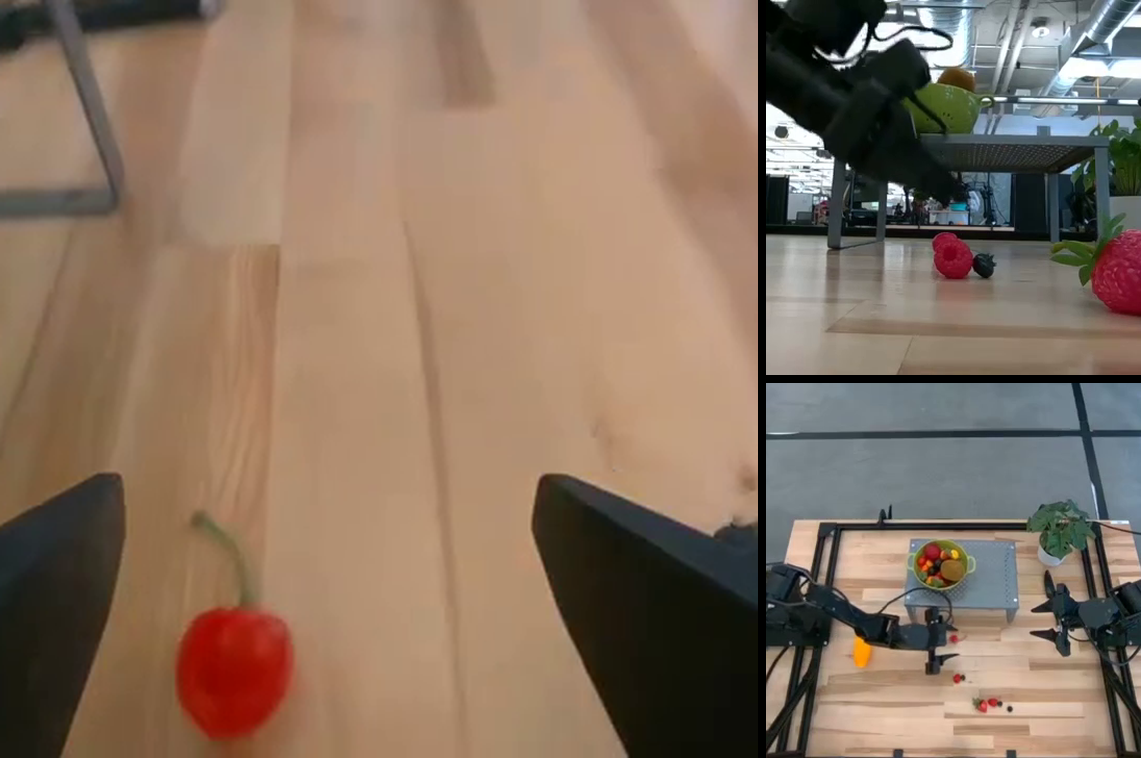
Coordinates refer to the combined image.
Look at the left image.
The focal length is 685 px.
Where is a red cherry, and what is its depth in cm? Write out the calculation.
Pixel: (232, 672)
Edges: (190, 624), (289, 635)
Size in pixels = sqrt((289 - 190)^2 + (635 - 624)^2) = 100 px
Real size ≈ 2.2 cm
Distance = focal length * real size / size in pixels = 685 * 2.2 / 100 = 15.1 cm
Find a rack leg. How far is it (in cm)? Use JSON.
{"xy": [93, 108], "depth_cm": 26.2}
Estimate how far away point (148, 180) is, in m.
0.268
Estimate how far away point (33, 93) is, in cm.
31.8
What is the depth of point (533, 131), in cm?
26.5
